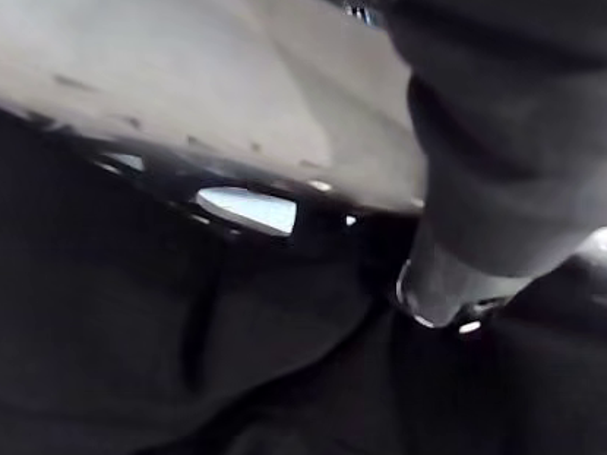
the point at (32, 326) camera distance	9cm.
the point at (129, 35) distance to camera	6cm.
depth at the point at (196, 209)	9cm.
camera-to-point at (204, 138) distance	7cm.
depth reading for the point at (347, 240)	9cm.
